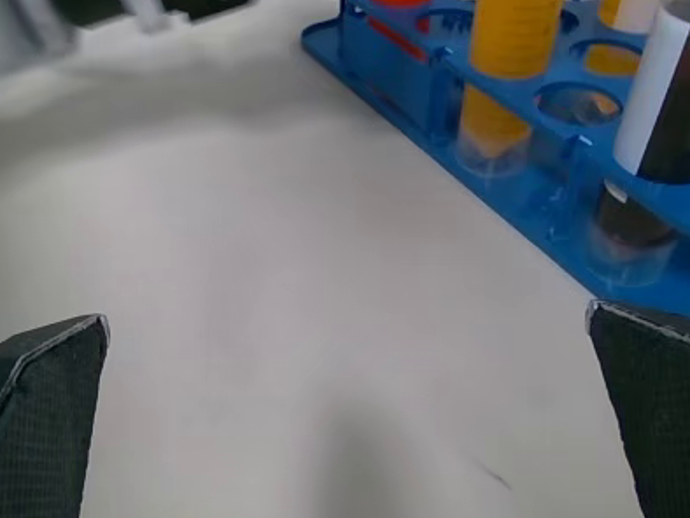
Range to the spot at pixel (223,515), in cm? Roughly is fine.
I'd estimate 17 cm.
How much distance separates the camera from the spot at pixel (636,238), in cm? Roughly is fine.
Looks like 23 cm.
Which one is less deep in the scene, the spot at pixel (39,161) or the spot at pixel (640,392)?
The spot at pixel (640,392) is closer to the camera.
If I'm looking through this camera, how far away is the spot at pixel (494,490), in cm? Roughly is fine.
Its depth is about 17 cm.
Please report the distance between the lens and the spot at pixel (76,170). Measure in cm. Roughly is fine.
Its depth is about 28 cm.
